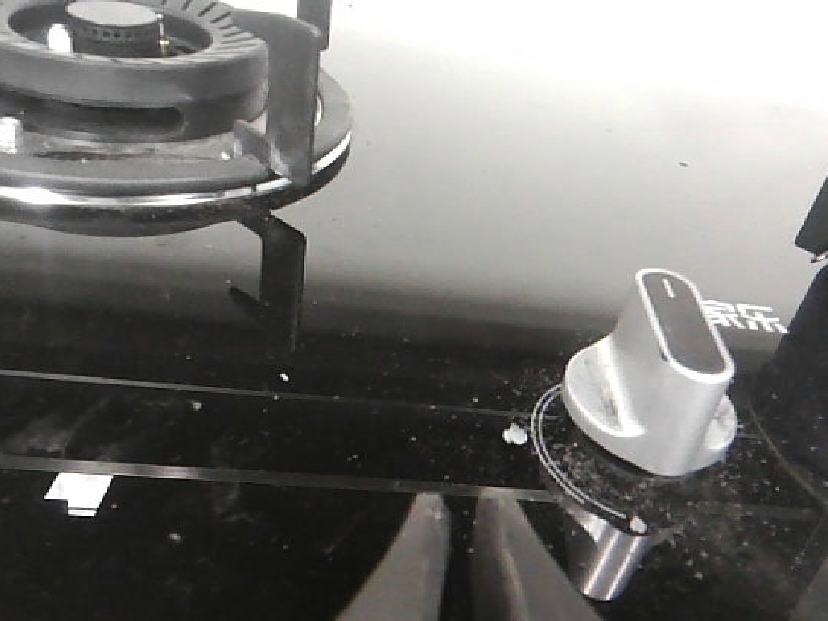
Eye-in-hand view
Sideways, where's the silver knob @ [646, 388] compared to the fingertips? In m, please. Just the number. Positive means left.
-0.042
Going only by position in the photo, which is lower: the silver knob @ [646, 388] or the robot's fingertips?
the robot's fingertips
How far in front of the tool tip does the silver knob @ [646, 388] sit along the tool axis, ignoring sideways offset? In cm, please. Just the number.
5.7
